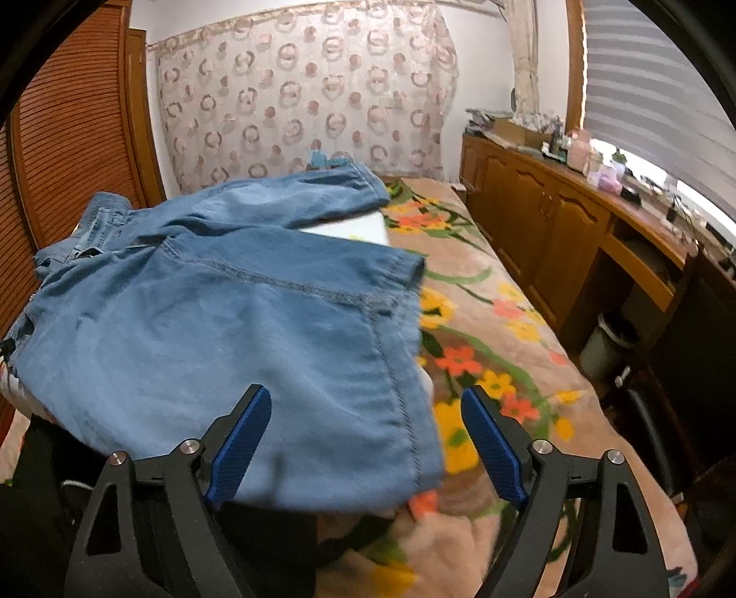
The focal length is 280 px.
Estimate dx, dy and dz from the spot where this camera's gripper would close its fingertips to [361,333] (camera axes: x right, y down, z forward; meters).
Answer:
(-0.004, -0.023, 0.085)

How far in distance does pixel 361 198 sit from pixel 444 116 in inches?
71.14

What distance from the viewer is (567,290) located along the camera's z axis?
3.196ft

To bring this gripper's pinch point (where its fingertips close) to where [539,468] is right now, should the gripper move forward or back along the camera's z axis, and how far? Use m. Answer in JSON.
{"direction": "back", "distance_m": 0.066}

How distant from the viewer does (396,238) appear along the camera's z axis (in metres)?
0.805

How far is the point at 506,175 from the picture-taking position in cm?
131.6

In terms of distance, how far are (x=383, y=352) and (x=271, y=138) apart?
6.753 feet

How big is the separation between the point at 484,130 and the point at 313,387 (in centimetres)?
193.3

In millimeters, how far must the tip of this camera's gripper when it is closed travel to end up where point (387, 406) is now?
50

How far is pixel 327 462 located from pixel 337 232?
0.828 ft

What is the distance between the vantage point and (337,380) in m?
0.187

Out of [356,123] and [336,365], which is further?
[356,123]

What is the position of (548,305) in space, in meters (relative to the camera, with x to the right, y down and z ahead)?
(0.819, -0.039, 1.111)

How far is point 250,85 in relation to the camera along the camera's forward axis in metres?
1.389

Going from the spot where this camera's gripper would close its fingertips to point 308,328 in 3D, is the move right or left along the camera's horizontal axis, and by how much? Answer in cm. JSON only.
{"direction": "left", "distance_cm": 4.4}

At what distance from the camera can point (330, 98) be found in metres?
1.539

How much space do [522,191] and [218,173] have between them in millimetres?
2034

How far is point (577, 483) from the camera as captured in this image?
0.178ft

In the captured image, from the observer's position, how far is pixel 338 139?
5.707 ft

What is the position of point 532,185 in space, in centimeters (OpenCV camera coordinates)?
(79.1, -60.9, 110.4)

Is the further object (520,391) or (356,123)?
(356,123)

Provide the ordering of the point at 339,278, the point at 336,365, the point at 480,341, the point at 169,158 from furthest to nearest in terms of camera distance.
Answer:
the point at 169,158 → the point at 480,341 → the point at 339,278 → the point at 336,365

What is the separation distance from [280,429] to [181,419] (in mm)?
69

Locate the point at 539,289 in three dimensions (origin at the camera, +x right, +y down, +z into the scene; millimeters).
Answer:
(814, -118, 1176)

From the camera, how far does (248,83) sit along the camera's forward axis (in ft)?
4.521

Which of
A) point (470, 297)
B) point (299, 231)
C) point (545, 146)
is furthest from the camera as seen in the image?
point (545, 146)

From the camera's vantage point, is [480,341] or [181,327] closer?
[181,327]
